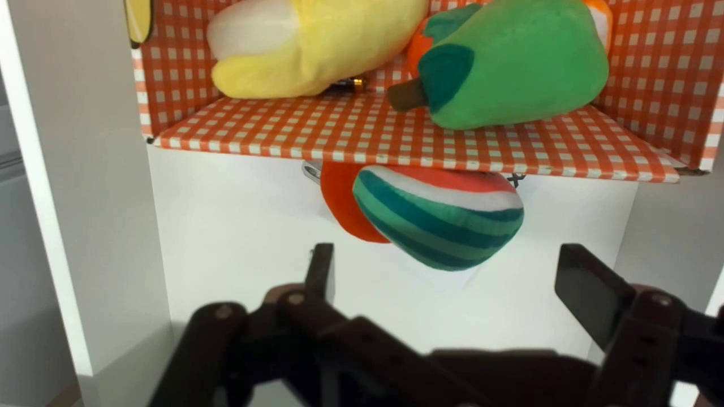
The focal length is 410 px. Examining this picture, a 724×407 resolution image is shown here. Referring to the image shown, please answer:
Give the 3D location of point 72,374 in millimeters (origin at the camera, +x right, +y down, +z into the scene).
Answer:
(-306, 179, 436)

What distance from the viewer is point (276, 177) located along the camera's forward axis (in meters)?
0.325

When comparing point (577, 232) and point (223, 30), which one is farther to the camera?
point (577, 232)

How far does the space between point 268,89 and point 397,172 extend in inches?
3.37

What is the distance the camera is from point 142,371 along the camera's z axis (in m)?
0.359

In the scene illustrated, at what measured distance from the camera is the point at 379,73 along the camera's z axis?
272 mm

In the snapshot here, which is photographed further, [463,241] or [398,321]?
[398,321]

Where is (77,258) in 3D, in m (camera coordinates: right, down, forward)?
(-0.190, 0.036, 0.276)

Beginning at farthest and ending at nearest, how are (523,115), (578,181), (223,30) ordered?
(578,181) → (223,30) → (523,115)

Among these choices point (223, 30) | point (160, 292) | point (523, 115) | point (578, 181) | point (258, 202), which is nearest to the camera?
point (523, 115)

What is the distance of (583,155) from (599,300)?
0.284 feet

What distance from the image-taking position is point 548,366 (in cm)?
9.2

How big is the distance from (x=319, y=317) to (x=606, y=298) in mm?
88

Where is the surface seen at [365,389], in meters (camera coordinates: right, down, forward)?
(0.000, 0.037, 0.083)

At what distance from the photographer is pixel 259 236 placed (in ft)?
1.142

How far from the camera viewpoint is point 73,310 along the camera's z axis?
0.280 meters

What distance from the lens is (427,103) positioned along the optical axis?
20.3 cm

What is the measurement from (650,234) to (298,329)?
26.0 centimetres

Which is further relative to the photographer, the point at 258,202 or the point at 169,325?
the point at 169,325

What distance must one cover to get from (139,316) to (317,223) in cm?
16.9

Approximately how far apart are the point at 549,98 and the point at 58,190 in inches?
11.05

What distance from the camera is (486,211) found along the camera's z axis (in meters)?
0.188

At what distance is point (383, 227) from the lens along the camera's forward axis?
0.650ft
